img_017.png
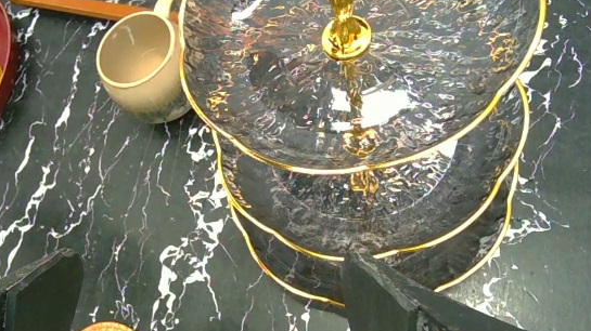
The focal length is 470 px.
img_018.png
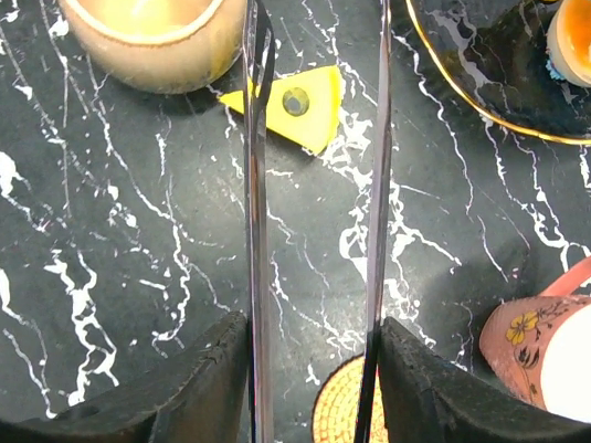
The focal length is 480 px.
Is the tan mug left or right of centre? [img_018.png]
right
